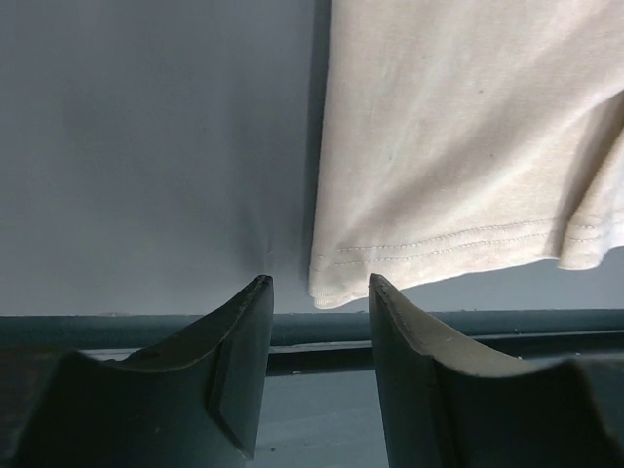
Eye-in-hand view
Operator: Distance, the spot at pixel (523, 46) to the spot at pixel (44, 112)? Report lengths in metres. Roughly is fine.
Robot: 0.15 m
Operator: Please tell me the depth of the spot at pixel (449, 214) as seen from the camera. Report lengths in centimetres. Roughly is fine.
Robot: 16 cm
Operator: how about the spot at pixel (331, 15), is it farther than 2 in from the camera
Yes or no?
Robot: yes
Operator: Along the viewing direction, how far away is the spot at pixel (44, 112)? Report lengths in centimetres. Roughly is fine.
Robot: 11 cm
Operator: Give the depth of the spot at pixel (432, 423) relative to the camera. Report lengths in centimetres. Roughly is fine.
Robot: 6 cm
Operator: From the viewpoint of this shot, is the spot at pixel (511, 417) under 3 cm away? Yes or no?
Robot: no
